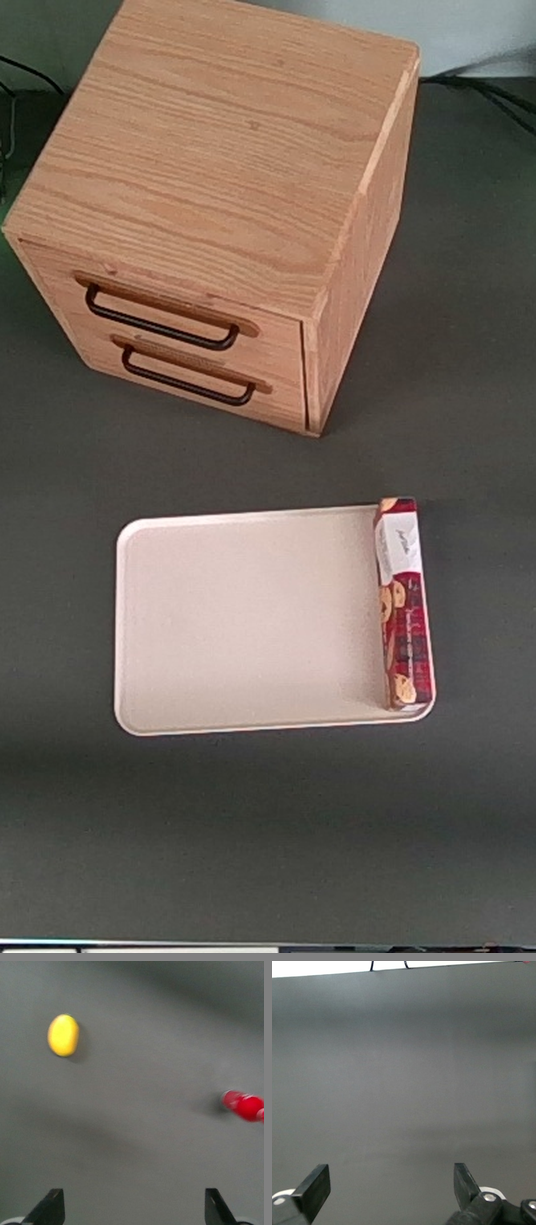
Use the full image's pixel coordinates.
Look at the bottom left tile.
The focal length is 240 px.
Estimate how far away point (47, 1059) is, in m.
0.524
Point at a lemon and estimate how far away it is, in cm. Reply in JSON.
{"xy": [62, 1035], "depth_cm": 47.9}
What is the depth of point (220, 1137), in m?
0.574
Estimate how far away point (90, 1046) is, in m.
0.523
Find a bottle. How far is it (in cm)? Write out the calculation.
Position in the image: (250, 1107)
Edges: (246, 1121), (256, 1096)
Size in pixels = sqrt((256 - 246)^2 + (1121 - 1096)^2) = 27 px
Physical size ≈ 4.9 cm
Depth = focal length * physical size / size in pixels = 240 * 4.9 / 27 = 43.6 cm
